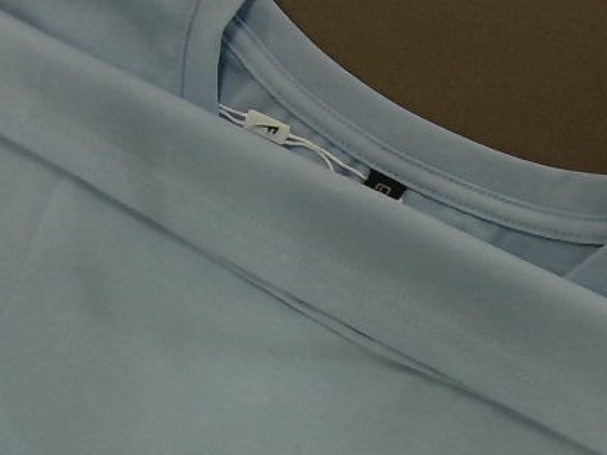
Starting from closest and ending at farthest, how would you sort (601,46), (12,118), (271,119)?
1. (601,46)
2. (271,119)
3. (12,118)

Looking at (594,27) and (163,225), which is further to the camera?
(163,225)

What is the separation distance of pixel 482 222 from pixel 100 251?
0.15 metres

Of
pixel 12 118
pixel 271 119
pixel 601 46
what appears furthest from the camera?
pixel 12 118

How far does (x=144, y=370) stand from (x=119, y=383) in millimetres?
13

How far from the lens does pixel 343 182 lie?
0.840ft

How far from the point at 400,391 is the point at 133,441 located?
11.4 cm

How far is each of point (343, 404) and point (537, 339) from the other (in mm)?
77

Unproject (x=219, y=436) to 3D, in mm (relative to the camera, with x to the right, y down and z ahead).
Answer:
(-34, 85, 273)

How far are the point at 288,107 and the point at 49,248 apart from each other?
117mm

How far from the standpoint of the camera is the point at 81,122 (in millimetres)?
277

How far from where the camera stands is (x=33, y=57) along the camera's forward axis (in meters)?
0.28

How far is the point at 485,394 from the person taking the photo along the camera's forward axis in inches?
9.87

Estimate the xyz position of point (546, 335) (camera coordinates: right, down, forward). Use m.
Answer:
(0.087, 0.039, 0.241)

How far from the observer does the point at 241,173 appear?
0.875 feet

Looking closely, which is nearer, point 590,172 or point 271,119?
point 590,172

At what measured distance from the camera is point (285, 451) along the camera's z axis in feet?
0.88

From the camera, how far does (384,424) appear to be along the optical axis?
0.26 m

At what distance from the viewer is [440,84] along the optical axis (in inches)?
9.98

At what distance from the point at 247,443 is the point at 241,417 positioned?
0.036 ft

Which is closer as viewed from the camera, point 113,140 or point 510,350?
point 510,350

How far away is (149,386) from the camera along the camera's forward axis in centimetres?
27.8

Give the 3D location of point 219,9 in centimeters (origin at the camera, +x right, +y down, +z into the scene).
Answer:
(-3.3, -8.5, 27.1)
